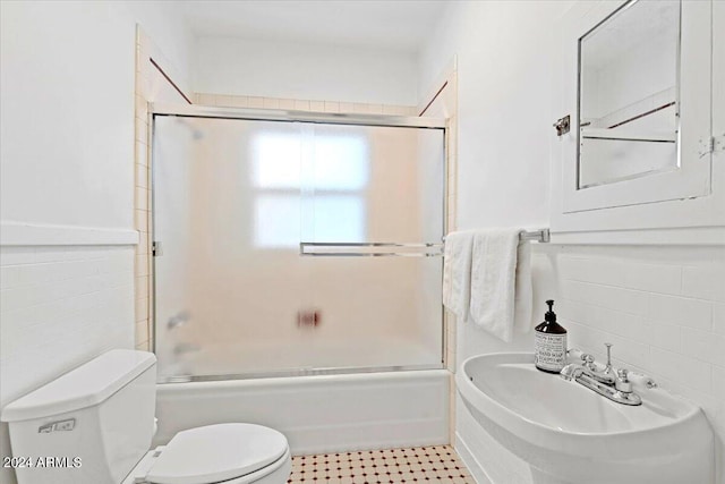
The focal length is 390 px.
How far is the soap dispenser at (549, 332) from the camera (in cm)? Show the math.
Edges: (551, 299), (551, 373)
Actual size ≈ 21.8 cm
Size in the image = 373 - 299 = 74 px
Distance = focal length * actual size / size in the image = 390 * 21.8 / 74 = 114.9 cm
